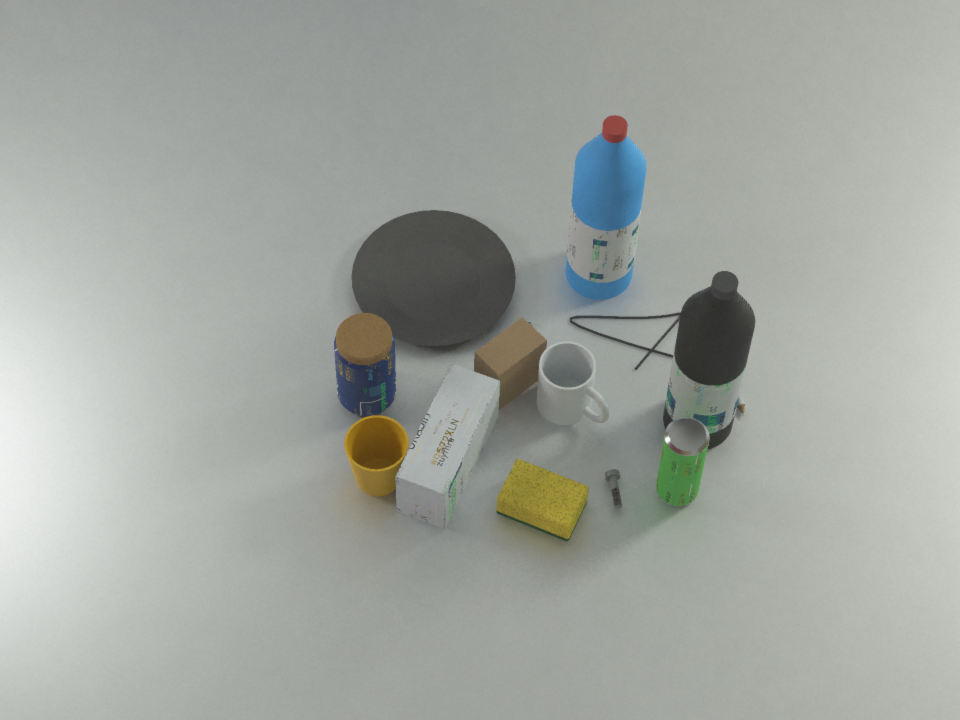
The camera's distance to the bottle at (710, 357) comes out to 2.58 m.
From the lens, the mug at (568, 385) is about 2.80 m away.
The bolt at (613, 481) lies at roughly 2.72 m from the camera.
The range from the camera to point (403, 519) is 2.70 m.
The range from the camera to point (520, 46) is 3.10 m.
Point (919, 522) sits 2.71 m from the camera.
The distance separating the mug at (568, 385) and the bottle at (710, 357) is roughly 0.28 m.
